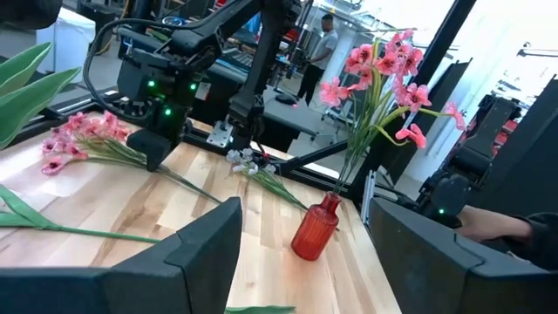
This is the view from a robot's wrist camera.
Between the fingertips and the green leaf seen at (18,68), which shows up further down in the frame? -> the fingertips
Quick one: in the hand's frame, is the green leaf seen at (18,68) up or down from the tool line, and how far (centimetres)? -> up 5.0 cm
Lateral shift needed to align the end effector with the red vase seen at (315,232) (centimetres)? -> right 4.7 cm
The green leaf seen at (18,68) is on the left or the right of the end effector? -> left
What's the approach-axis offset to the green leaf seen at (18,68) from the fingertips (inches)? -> around 3.0 in
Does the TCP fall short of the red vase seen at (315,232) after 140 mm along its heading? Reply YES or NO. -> YES
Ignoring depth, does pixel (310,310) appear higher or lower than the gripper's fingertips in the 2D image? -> lower
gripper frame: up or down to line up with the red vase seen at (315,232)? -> down
